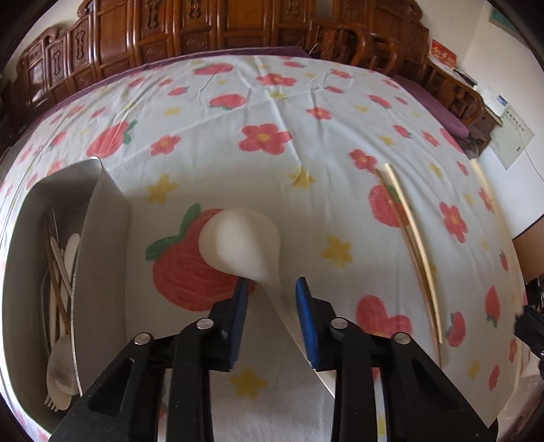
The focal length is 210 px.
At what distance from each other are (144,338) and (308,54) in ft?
3.540

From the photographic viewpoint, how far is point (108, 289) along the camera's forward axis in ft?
0.329

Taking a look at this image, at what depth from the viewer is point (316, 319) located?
8.1 centimetres

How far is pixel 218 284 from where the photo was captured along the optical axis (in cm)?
13.2

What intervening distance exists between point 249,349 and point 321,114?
27.3 cm

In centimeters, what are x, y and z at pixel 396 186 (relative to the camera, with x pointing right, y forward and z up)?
(13.0, 19.2, 3.7)

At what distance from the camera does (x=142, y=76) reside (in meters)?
0.324

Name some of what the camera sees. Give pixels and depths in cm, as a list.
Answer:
- white bedsheet (272,162): 19.2 cm
- single white spoon (243,242): 12.9 cm

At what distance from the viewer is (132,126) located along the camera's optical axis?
0.218 meters

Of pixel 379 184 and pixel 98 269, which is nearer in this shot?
pixel 98 269

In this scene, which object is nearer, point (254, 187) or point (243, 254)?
point (243, 254)

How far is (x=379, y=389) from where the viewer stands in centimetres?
9.8

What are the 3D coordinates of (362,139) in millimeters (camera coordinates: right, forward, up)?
(111, 231, 102)

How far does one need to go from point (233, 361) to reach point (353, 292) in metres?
0.101

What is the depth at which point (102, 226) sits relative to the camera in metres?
0.106

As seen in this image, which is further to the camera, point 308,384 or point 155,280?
point 155,280

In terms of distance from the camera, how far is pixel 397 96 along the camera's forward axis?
35.8cm
